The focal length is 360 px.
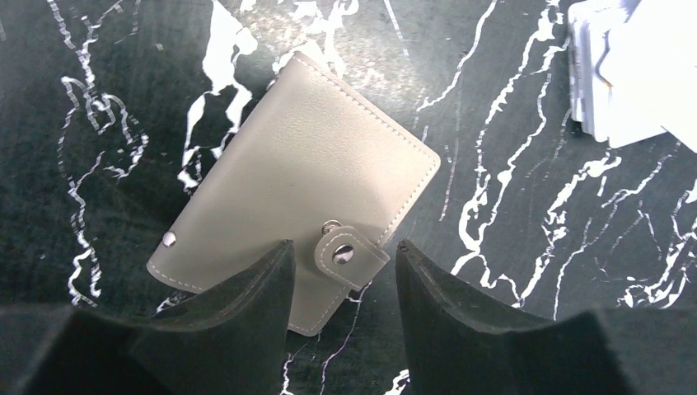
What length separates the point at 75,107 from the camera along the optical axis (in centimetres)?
13.1

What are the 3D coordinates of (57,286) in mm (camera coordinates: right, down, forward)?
(-122, 37, 147)

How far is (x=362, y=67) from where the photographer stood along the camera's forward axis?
5.88 inches

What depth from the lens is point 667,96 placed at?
6.74 inches

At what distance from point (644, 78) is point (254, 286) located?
19.5 cm

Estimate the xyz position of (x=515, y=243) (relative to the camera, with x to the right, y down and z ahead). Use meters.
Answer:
(0.091, 0.025, 0.194)

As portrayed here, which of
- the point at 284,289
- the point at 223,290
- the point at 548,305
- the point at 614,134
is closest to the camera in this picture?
the point at 223,290

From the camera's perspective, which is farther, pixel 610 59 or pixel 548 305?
pixel 548 305

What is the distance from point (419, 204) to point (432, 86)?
0.179 feet

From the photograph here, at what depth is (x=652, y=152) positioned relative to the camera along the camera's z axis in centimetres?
19.7

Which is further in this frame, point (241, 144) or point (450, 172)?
point (450, 172)

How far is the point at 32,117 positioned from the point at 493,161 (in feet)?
0.632

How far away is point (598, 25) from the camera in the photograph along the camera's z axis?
0.157m

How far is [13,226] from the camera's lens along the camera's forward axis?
0.137 m

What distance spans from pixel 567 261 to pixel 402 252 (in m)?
0.133

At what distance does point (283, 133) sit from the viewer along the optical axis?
134mm

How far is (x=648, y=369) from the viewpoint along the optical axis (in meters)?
0.031

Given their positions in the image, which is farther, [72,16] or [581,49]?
[581,49]

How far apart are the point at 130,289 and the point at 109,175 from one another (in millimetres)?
51

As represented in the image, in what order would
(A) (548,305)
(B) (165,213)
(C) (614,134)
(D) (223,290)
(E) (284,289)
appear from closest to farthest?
(D) (223,290) → (E) (284,289) → (B) (165,213) → (C) (614,134) → (A) (548,305)

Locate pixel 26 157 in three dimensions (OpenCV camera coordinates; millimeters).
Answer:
(-120, -15, 132)

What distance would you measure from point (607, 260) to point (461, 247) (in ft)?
0.336

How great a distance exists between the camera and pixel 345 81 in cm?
14.9
